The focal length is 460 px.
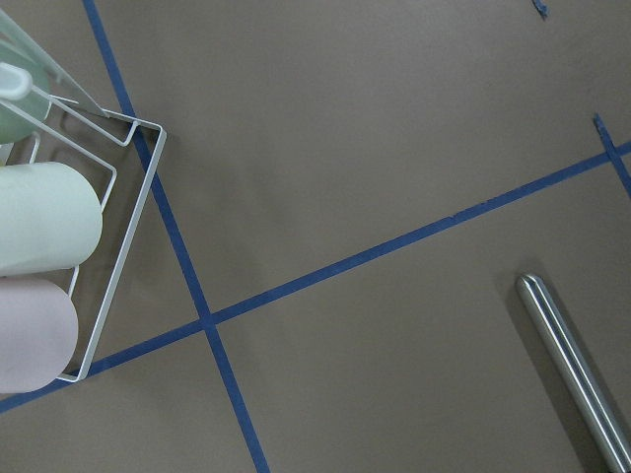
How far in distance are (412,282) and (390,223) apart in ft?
0.184

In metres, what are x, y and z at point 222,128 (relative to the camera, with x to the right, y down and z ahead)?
(-0.086, -0.102, 0.422)

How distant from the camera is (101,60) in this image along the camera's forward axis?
428 millimetres

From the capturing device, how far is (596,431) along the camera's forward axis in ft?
1.246

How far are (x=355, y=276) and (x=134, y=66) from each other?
0.283m

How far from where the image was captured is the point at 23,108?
11.96 inches

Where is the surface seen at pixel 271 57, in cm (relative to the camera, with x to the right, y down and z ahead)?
(-4.2, -17.2, 43.3)

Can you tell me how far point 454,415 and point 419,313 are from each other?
90 mm

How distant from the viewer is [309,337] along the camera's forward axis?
1.305 feet

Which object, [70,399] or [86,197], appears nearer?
[86,197]

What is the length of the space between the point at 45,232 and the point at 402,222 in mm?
278

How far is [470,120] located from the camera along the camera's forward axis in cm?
43.0

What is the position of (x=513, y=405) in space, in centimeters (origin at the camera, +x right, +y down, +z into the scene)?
(16.9, 14.3, 39.4)

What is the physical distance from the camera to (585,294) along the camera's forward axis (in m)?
0.409

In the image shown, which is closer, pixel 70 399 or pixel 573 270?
pixel 70 399

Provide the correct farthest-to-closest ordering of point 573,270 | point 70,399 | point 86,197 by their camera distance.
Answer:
point 573,270 → point 70,399 → point 86,197

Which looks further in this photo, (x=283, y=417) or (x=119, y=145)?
(x=119, y=145)

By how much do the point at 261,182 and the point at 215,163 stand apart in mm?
46

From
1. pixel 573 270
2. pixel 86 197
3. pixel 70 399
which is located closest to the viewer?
pixel 86 197

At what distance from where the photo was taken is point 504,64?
0.439 meters

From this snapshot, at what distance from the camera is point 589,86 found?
0.438 meters

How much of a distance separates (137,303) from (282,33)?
283 mm

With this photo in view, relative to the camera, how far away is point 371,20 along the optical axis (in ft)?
1.449
